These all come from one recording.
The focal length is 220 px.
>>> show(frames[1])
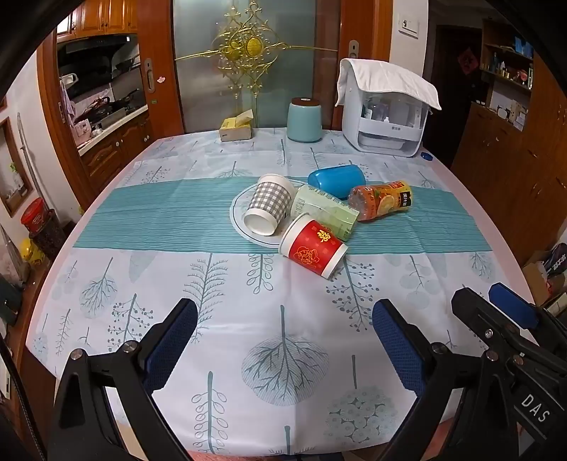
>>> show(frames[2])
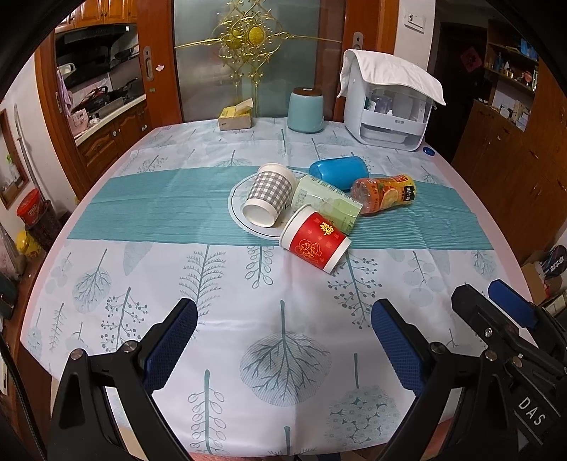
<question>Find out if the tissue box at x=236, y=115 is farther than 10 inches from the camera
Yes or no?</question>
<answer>Yes</answer>
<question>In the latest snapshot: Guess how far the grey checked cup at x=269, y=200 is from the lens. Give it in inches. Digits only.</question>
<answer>12.3</answer>
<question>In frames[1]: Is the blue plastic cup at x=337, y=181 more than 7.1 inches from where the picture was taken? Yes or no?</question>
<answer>Yes</answer>
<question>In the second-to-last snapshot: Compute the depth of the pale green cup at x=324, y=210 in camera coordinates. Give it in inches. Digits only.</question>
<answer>12.9</answer>
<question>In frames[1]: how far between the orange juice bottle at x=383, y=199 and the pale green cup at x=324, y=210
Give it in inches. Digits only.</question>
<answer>4.7</answer>
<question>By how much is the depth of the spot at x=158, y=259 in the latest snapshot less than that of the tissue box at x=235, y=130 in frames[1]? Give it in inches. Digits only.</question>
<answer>12.9</answer>
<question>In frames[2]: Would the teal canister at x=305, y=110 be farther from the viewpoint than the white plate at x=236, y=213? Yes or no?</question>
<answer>Yes</answer>
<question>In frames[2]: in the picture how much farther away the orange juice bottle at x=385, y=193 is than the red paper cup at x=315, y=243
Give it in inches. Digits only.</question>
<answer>3.0</answer>
